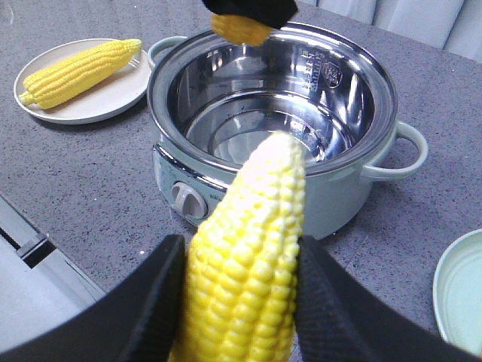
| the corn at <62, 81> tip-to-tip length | 18.5 cm |
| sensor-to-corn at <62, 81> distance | 51.5 cm |
